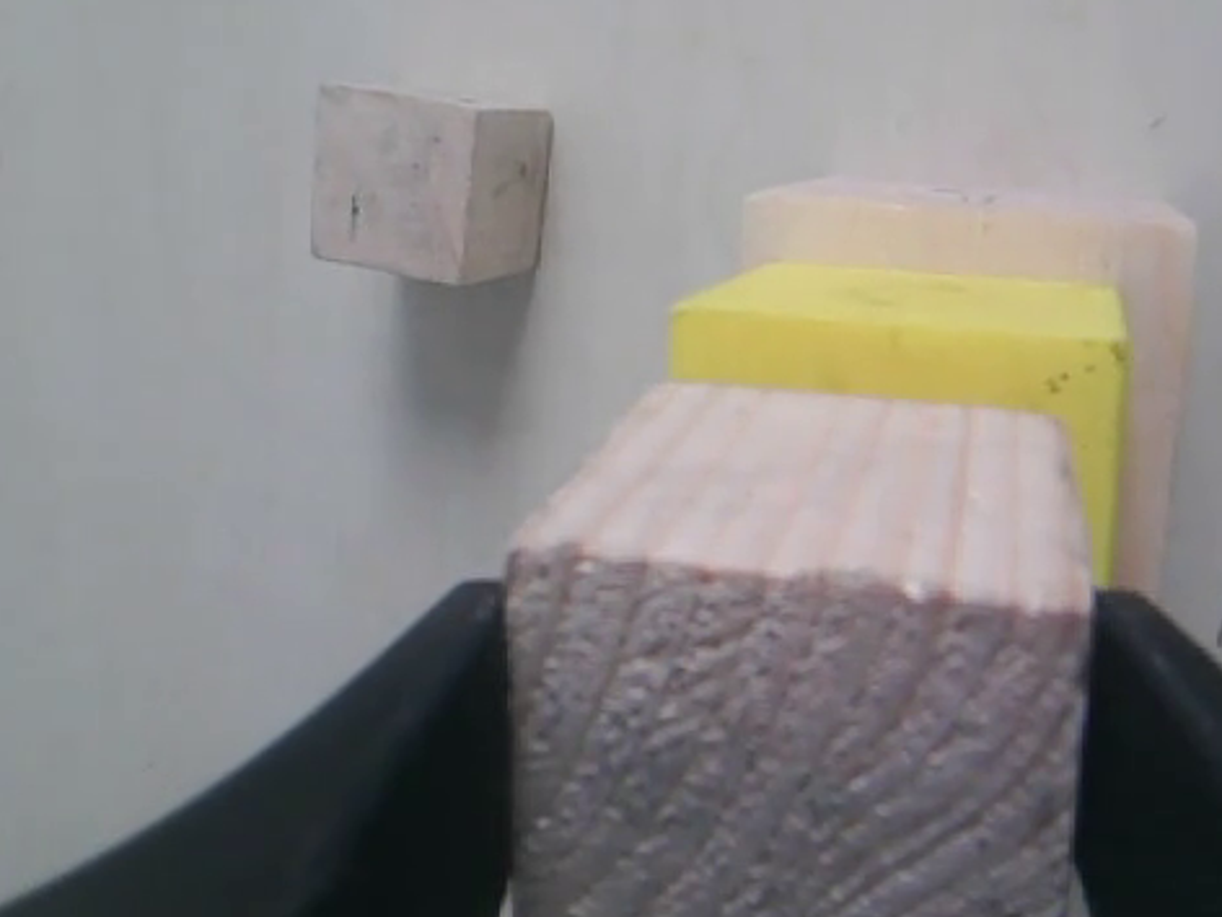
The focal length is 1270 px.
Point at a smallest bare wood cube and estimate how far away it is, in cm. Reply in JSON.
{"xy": [431, 182], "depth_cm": 28.1}
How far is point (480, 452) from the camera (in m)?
0.332
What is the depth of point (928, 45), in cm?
29.1
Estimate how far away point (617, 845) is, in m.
0.074
